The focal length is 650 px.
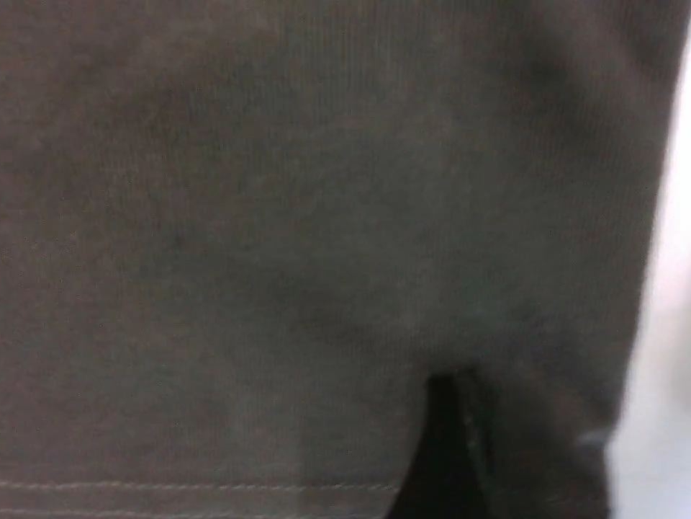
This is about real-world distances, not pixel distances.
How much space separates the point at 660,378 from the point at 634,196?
0.123 feet

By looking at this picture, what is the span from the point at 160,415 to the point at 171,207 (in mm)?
42

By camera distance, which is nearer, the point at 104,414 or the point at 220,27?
the point at 220,27

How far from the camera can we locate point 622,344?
0.369 ft

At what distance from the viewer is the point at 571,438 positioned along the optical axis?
0.12m

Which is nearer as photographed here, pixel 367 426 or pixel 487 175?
pixel 487 175

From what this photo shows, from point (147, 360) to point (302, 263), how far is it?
35 mm

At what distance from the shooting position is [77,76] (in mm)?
94

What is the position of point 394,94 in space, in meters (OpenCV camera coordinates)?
(0.007, -0.024, 0.096)

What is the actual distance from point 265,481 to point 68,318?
4.8 cm

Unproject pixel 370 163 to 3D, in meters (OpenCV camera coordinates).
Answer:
(0.004, -0.014, 0.096)

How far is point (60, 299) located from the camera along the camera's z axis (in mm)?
110

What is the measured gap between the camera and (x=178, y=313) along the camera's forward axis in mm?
111

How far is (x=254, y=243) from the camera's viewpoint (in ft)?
0.34

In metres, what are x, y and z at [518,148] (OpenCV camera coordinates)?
(0.026, -0.016, 0.096)

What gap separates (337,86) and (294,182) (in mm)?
16

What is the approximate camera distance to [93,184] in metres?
0.10

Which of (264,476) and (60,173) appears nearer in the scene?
(60,173)

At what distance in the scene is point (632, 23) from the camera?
9.2 cm

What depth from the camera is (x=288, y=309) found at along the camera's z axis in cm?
10.8
